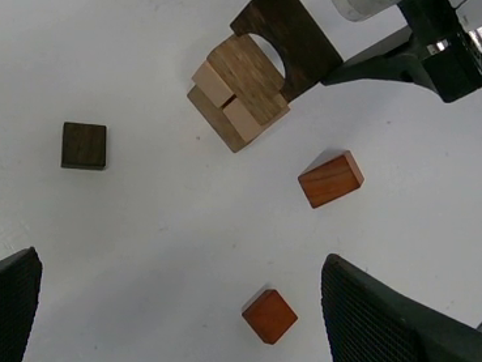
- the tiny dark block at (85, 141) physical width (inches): 1.2
